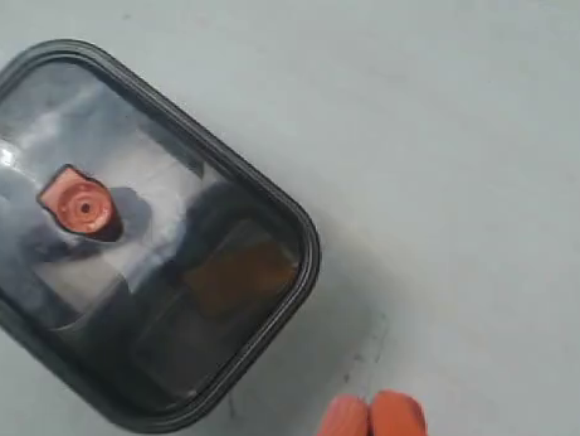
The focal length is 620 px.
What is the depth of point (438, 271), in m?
0.40
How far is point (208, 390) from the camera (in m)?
0.33
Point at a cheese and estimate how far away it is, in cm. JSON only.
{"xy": [240, 279], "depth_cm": 34.2}
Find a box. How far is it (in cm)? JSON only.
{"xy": [140, 227], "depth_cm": 33.7}
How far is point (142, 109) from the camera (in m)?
0.34
